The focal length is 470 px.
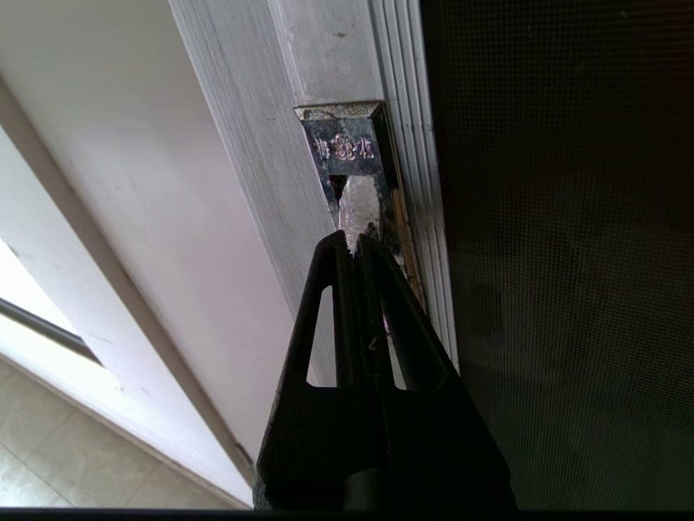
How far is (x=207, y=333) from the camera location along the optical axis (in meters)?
0.822

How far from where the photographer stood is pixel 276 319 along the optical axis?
0.666 meters

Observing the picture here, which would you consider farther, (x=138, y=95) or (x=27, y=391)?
(x=27, y=391)

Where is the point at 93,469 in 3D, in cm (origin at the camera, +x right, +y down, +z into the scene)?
(-98.7, 81.3, 177.4)

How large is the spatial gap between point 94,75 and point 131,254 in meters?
0.338

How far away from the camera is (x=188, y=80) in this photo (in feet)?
1.462

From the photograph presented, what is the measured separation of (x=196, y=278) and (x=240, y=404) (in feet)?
1.257

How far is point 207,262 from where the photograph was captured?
0.655 metres

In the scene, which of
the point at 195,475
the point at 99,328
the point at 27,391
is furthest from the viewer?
the point at 27,391

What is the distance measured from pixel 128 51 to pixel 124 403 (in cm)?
130.2

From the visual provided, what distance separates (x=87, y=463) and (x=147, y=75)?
185.9 cm

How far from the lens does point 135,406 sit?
1.411 m

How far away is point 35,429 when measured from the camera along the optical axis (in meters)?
1.999

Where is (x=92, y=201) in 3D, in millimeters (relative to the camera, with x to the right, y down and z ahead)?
(-401, -93, 722)

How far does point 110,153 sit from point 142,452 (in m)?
1.555

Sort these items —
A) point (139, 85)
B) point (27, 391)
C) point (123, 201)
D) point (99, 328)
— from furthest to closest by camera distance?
1. point (27, 391)
2. point (99, 328)
3. point (123, 201)
4. point (139, 85)

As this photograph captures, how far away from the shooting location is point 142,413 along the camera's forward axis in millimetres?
1422

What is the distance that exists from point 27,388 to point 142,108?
2303 millimetres

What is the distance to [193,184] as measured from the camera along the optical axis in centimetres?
55.3

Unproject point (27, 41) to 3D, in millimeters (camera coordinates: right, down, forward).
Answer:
(-377, -258, 532)

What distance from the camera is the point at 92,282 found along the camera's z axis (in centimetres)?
86.8

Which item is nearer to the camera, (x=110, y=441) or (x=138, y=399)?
(x=138, y=399)

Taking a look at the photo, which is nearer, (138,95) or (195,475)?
(138,95)
